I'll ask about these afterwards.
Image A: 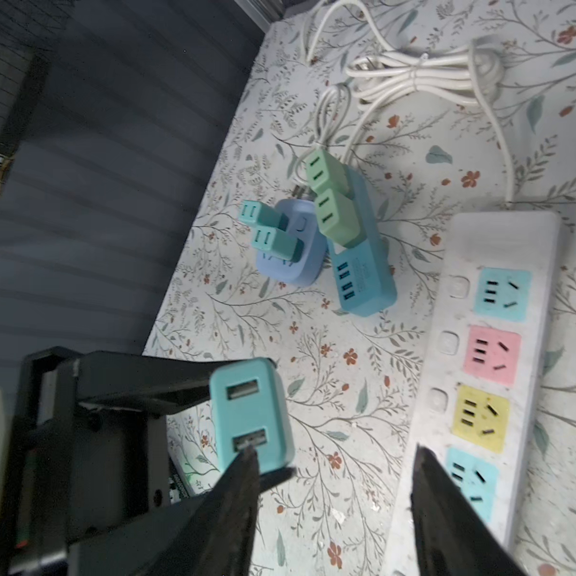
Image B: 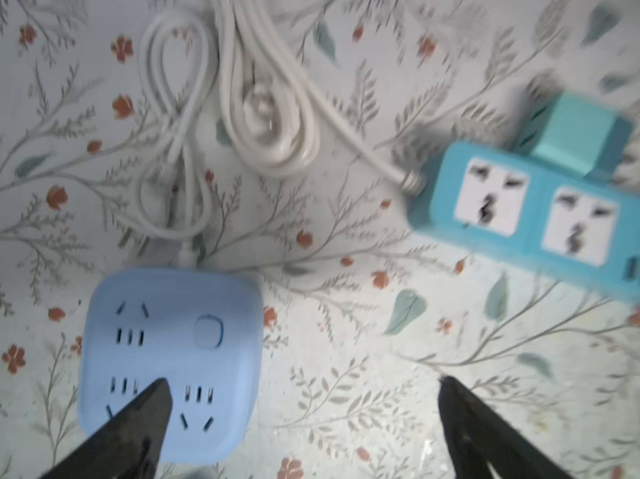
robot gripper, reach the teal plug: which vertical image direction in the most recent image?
Up.
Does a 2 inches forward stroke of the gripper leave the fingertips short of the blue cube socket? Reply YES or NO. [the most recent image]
YES.
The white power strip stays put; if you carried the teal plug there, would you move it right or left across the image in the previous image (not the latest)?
Right.
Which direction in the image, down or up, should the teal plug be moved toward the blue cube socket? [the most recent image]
Down.
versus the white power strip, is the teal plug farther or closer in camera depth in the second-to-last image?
Farther.
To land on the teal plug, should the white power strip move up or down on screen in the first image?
Up.
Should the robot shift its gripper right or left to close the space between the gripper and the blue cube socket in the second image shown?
Right.
